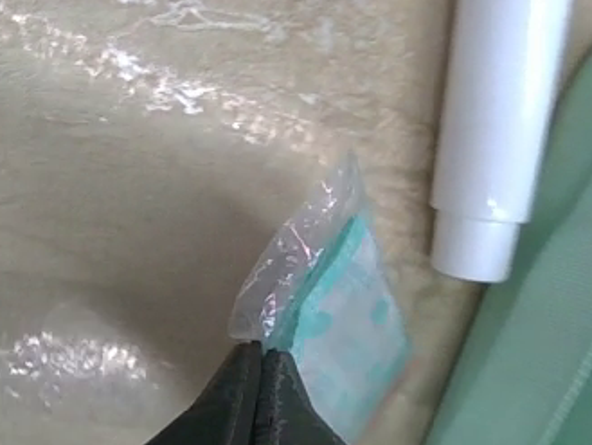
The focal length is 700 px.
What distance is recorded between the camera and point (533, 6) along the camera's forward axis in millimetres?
201

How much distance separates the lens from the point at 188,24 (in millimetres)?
186

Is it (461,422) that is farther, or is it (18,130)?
(461,422)

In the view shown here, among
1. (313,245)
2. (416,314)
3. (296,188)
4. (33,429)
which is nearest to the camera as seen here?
(313,245)

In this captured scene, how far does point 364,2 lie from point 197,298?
0.100 meters

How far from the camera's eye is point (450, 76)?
0.217 metres

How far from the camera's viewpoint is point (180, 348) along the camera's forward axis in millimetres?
203

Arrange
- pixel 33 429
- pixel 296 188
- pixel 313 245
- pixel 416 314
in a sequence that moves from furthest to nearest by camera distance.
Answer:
pixel 416 314 → pixel 296 188 → pixel 33 429 → pixel 313 245

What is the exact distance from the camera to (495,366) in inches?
8.66

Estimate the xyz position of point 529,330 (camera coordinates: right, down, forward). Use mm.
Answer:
(72, 33, 214)

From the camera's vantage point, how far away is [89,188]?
18.2cm

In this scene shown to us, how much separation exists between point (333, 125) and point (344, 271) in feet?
0.192

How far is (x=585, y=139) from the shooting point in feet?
0.770

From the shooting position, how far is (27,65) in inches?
6.69

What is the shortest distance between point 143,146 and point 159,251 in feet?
0.095

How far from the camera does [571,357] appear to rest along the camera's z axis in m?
0.198

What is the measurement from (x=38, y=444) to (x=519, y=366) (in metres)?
0.141

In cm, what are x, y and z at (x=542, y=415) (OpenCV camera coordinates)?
(7.1, 5.5, 19.8)

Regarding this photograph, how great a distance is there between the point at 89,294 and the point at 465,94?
123mm

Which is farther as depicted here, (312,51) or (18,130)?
(312,51)

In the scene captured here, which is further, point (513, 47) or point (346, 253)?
point (513, 47)

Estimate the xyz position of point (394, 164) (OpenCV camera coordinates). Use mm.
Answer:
(32, -18, 227)

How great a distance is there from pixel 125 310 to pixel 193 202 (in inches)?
1.38
